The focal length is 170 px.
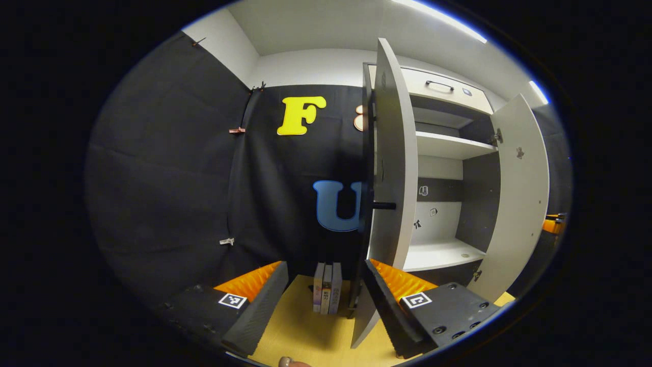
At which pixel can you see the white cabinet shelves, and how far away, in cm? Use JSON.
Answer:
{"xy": [440, 255], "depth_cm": 44.4}

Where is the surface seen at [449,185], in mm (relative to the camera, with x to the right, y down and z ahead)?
(580, -3, 599)

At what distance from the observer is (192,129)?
440 mm

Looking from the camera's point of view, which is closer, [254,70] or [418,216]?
[418,216]

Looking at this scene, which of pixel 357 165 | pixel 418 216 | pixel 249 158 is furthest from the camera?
pixel 357 165

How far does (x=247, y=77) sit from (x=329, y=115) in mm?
798

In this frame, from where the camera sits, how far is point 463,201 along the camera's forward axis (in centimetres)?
57.1

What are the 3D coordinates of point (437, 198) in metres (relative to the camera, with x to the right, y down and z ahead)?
(0.508, 0.066, 0.611)

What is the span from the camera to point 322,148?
0.923 meters

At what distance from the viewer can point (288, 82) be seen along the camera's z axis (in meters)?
0.916

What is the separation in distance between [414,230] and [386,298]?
0.683 metres

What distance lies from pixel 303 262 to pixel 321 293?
0.447 m

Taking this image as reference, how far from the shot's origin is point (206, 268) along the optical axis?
491mm

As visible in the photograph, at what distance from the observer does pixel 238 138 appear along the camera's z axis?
0.780 metres

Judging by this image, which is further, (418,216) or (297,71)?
(297,71)

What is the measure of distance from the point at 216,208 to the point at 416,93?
96.3cm

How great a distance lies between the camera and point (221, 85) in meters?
0.528

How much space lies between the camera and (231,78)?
1.886 feet
